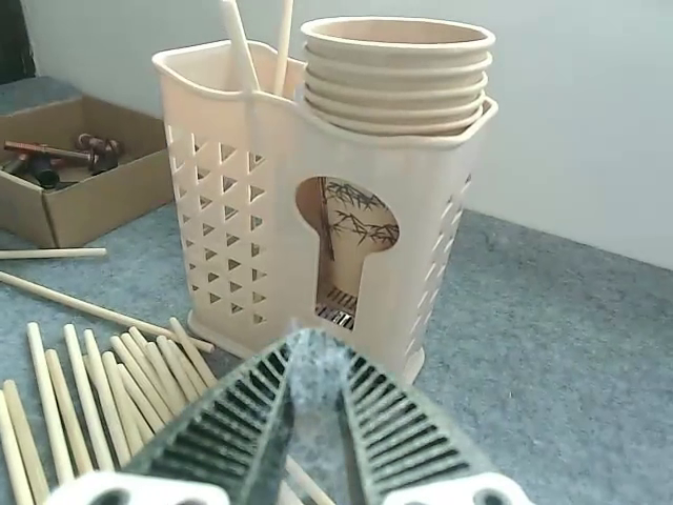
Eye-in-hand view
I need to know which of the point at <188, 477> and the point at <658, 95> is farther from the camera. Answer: Farther: the point at <658, 95>
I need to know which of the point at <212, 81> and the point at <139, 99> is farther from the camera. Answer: Farther: the point at <139, 99>
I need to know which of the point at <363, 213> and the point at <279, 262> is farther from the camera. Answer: Farther: the point at <279, 262>
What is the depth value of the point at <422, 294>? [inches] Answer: Looks like 9.0 in.
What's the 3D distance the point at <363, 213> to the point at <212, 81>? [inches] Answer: 4.5 in
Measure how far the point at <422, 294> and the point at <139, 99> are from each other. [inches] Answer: About 20.8 in.
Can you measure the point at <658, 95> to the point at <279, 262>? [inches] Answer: ~12.9 in
